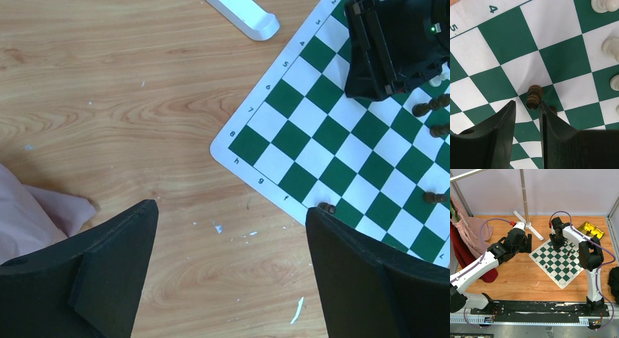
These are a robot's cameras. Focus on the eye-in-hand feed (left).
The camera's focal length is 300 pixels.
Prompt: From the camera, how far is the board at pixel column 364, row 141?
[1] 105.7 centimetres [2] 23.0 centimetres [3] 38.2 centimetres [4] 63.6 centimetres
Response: [3]

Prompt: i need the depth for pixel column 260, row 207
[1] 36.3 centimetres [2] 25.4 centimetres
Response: [1]

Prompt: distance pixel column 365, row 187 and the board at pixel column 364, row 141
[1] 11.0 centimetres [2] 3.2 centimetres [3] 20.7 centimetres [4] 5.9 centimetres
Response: [4]

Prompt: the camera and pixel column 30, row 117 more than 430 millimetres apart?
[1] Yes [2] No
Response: [2]

